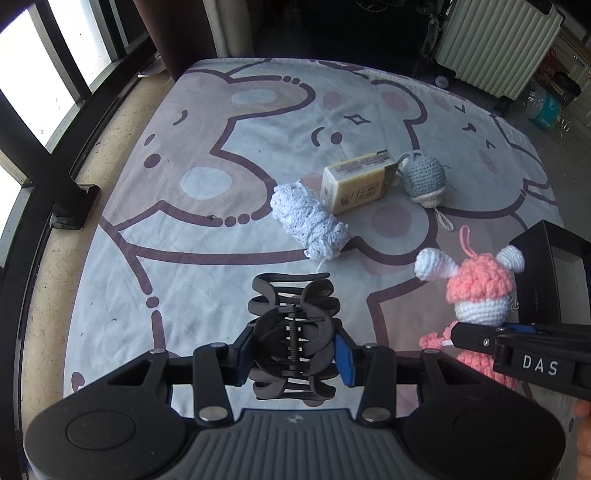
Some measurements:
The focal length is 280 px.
<question>I need the length of the white crochet roll seen at (296, 205). Report lengths in inches.</question>
<answer>3 inches.</answer>
<question>From this vantage point, how far off is the grey crochet toy, in inches?</question>
<answer>10 inches.</answer>
<question>In this image, is the white crochet roll seen at (296, 205) narrower than 0.8 inches?</question>
<answer>No.</answer>
